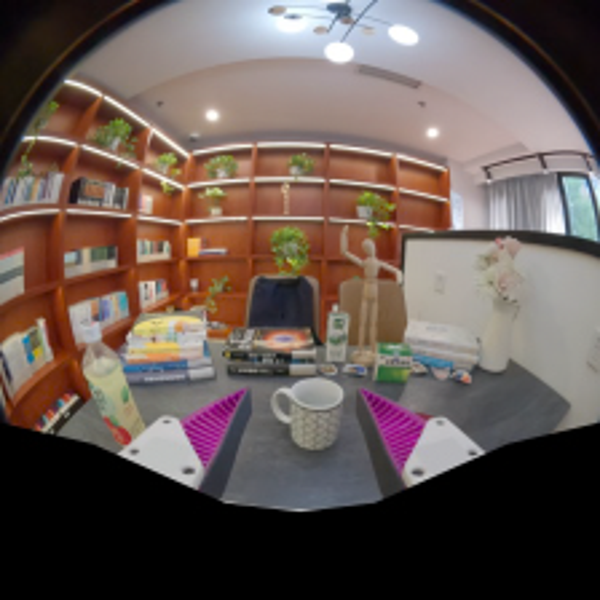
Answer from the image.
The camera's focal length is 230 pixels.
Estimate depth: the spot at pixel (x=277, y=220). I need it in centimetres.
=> 247.3 centimetres
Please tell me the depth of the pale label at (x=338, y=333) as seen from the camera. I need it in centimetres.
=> 59.1 centimetres
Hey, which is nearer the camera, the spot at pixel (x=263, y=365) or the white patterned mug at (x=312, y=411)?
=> the white patterned mug at (x=312, y=411)
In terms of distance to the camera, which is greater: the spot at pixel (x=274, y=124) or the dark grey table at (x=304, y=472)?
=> the spot at pixel (x=274, y=124)
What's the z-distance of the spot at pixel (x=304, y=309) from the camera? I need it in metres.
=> 1.167 metres
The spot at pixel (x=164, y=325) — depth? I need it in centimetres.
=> 52.9 centimetres
